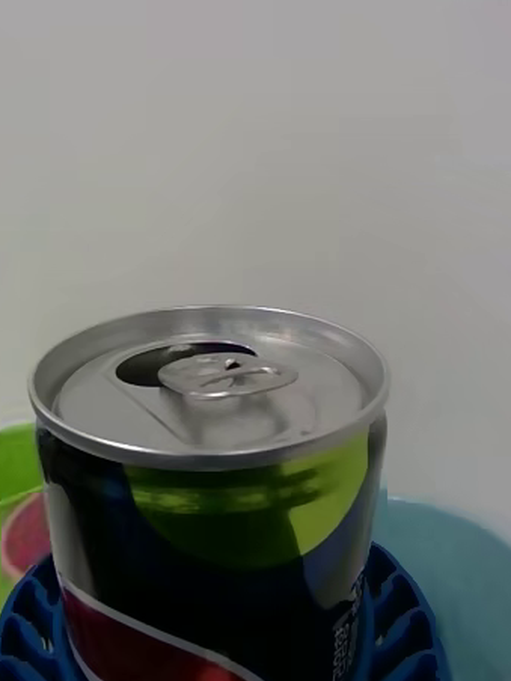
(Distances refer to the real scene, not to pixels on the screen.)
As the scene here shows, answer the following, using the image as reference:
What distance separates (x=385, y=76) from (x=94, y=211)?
0.251 meters

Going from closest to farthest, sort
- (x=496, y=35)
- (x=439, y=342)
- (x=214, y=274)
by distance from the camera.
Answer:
1. (x=496, y=35)
2. (x=439, y=342)
3. (x=214, y=274)

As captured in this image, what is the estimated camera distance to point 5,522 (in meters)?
0.424

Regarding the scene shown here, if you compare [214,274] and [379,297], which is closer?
[379,297]

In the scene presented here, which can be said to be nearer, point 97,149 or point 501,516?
point 501,516

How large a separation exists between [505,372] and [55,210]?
1.216ft

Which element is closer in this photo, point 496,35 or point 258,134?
point 496,35

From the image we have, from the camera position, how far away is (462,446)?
0.350 meters

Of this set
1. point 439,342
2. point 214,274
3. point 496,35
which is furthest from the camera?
point 214,274

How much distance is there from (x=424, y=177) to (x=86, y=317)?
31.2cm

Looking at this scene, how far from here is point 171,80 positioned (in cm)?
39.3

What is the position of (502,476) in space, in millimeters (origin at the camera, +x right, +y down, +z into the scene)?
(139, 77, 342)

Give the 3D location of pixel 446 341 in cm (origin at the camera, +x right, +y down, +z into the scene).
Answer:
(10.6, 0.1, 33.8)

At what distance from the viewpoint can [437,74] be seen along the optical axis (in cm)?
30.4

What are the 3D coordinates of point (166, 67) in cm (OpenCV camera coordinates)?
(-5.9, -18.2, 39.2)

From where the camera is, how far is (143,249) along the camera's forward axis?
45.0cm

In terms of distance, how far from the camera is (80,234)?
48.5 cm

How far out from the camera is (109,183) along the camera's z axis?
0.450 meters

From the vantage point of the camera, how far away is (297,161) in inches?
14.14

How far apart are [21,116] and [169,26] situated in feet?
0.574

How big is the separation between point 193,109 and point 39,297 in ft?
0.820

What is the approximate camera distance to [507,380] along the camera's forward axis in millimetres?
326

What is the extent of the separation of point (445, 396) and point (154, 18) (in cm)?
30.3
